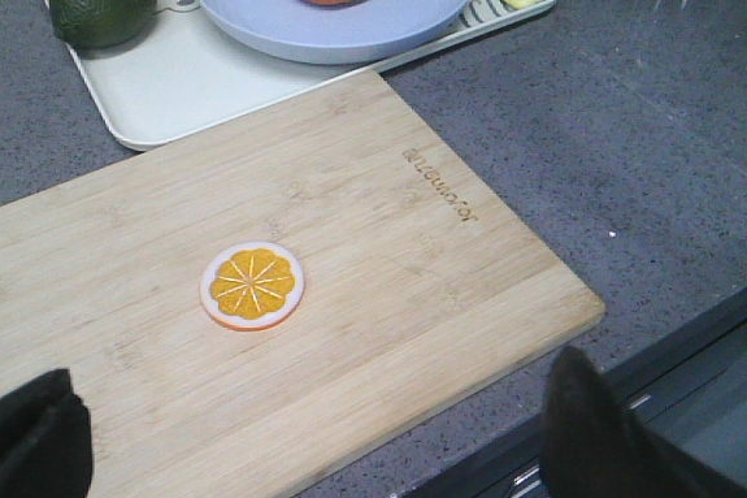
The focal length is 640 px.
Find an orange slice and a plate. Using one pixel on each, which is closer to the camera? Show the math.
Orange slice: at (251, 289), depth ≈ 34.7 cm
Plate: at (300, 31), depth ≈ 50.6 cm
Compare the depths: 34.7 < 50.6
Closer: orange slice
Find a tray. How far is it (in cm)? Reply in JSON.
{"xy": [182, 78], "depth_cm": 47.9}
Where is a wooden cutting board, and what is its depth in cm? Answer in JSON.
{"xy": [433, 291], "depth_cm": 34.7}
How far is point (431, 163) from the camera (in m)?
0.401
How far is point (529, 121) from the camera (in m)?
0.435
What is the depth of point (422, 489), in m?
0.303
